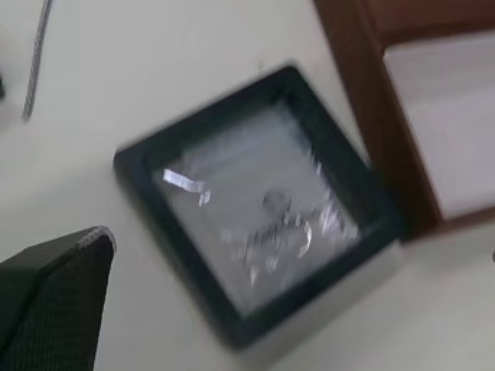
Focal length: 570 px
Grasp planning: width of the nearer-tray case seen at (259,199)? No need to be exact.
7 cm
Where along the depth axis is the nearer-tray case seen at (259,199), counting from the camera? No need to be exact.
18 cm
